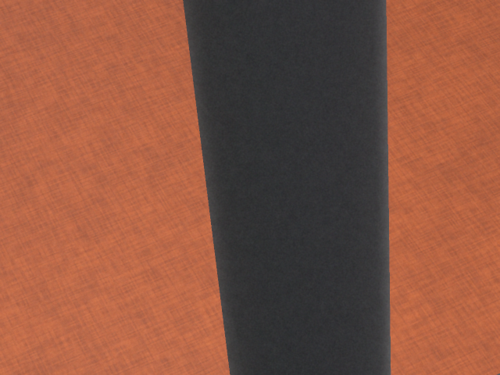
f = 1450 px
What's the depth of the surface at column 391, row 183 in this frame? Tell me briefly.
Roughly 2.15 meters from the viewpoint.
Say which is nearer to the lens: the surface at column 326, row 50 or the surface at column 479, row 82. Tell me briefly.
Looks like the surface at column 326, row 50.
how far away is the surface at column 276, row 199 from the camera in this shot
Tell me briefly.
Estimated at 0.61 meters.
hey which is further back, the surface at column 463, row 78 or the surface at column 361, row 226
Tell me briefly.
The surface at column 463, row 78 is farther.
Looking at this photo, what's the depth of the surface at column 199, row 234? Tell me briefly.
Its depth is about 2.09 meters.
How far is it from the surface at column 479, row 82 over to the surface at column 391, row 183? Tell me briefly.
That's roughly 0.25 meters.
